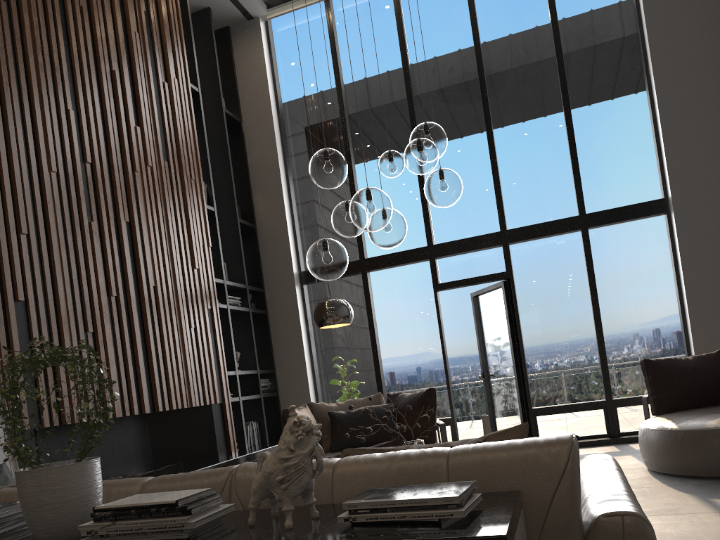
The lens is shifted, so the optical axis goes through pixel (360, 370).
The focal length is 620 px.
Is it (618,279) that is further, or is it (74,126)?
(618,279)

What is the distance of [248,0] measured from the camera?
7.38m

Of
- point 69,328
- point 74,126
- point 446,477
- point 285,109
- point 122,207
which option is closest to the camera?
point 446,477

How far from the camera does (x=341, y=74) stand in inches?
301

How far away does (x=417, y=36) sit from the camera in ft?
24.2

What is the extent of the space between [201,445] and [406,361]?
9.00 ft

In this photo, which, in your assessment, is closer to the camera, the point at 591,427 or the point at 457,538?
the point at 457,538

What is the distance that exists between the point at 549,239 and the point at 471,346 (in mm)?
17929

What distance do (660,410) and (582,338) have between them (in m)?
1.76

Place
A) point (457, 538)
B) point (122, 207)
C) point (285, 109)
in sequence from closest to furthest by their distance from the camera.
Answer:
point (457, 538) → point (122, 207) → point (285, 109)

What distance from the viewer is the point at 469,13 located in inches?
283

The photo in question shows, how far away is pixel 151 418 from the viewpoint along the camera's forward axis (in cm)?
577

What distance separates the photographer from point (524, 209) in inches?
277

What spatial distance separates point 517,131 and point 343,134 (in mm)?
2084

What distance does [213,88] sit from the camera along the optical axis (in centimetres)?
741

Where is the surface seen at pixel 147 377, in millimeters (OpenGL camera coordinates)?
(-1774, -64, -5132)

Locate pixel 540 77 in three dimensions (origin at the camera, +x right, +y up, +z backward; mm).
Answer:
(2039, 3307, -6958)

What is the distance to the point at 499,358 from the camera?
24.6 feet

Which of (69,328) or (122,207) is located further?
(122,207)

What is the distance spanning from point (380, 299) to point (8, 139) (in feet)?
14.5

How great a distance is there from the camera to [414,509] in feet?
4.34

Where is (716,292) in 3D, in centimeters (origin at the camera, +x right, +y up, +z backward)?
(360, 79, -622)

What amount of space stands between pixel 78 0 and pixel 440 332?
4.70 metres
